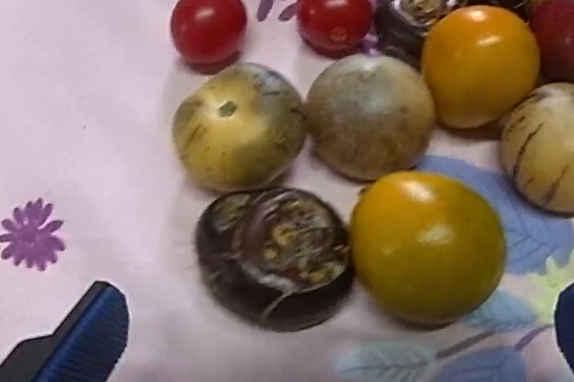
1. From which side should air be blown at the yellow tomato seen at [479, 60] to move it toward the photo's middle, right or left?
right
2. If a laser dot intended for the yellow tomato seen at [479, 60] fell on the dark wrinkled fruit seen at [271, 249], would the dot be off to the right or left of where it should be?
left
